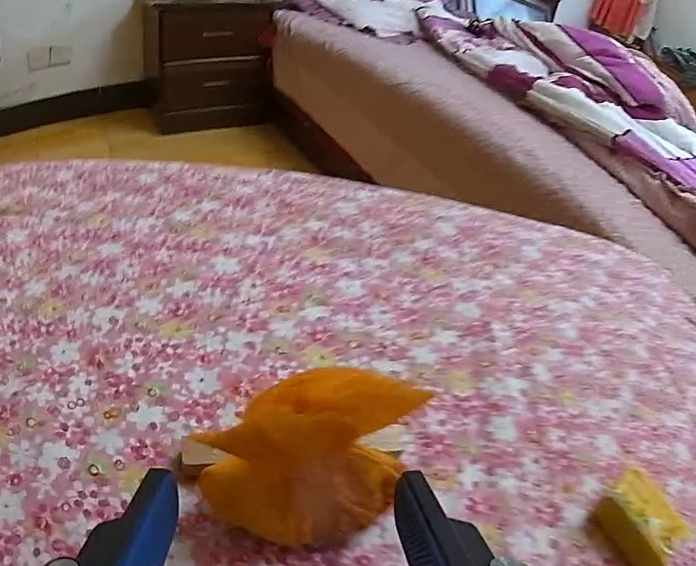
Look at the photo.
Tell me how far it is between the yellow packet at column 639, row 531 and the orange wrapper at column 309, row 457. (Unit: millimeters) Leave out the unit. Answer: 135
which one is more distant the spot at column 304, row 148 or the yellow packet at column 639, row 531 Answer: spot at column 304, row 148
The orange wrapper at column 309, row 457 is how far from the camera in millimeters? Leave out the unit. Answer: 115
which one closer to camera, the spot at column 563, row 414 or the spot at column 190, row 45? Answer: spot at column 563, row 414
